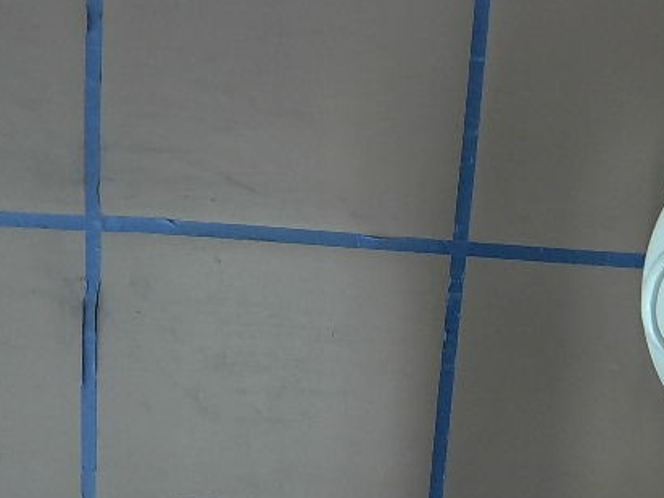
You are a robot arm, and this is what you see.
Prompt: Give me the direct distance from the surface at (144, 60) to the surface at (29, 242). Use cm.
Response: A straight line from the surface at (144, 60) to the surface at (29, 242) would be 14.2 cm long.

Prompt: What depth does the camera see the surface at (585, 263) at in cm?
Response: In this image, the depth of the surface at (585, 263) is roughly 48.0 cm.

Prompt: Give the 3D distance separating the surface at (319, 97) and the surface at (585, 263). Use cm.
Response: The 3D distance between the surface at (319, 97) and the surface at (585, 263) comes to 20.4 cm.

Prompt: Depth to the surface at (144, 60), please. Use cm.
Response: The distance from the camera to the surface at (144, 60) comes out to 47.8 cm.

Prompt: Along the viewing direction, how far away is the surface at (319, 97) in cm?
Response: The distance from the camera to the surface at (319, 97) is 47.5 cm.

